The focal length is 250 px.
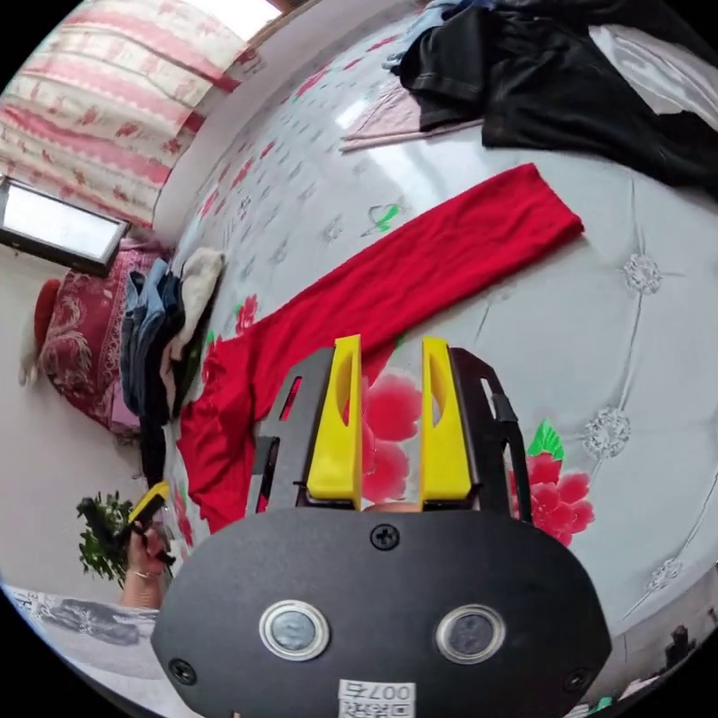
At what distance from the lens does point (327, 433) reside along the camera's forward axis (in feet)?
0.25

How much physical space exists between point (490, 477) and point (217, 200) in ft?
4.37

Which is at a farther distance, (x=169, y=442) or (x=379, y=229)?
(x=169, y=442)

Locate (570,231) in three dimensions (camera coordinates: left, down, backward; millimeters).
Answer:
(-170, -102, -140)

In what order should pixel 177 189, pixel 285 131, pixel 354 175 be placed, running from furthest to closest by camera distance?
pixel 177 189 > pixel 285 131 > pixel 354 175

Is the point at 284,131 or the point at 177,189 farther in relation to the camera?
the point at 177,189

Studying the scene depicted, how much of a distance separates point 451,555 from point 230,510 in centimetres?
46.7

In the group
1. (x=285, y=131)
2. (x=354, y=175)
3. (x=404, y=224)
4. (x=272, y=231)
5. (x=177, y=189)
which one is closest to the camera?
(x=404, y=224)

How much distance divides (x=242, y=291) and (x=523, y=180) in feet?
1.64

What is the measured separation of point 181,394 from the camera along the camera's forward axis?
2.020ft

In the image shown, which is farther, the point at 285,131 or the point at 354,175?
the point at 285,131

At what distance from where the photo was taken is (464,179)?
0.21m

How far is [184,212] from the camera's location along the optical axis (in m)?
1.32

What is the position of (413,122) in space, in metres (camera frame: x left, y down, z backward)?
(-0.074, -0.346, -0.260)

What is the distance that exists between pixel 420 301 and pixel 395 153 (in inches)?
9.79

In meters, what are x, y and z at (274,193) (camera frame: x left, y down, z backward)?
(0.206, -0.383, -0.492)

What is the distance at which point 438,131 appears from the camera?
0.23m

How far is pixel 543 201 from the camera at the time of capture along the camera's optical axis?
6.05 inches

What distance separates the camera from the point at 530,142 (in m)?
0.16

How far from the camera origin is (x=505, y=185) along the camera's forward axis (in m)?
0.17

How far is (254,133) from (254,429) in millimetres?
1440

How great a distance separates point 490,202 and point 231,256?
602mm

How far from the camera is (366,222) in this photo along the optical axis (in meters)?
0.28
